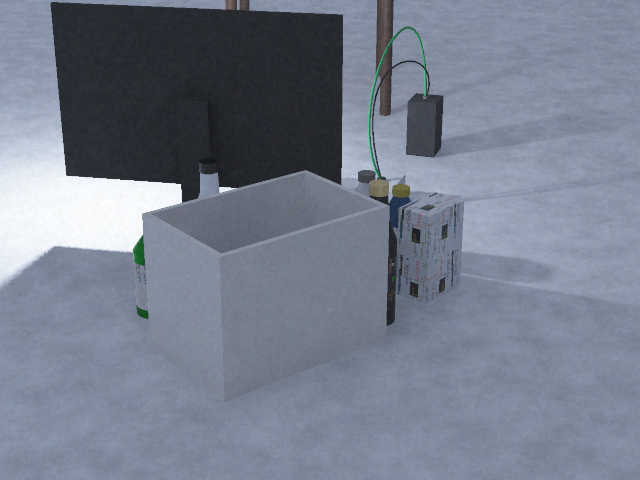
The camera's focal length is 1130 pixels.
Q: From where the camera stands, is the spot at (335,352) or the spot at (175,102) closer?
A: spot at (335,352)
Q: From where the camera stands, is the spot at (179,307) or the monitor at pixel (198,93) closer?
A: spot at (179,307)
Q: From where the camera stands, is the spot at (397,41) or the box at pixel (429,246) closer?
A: box at pixel (429,246)
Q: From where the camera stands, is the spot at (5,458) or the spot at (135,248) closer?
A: spot at (5,458)
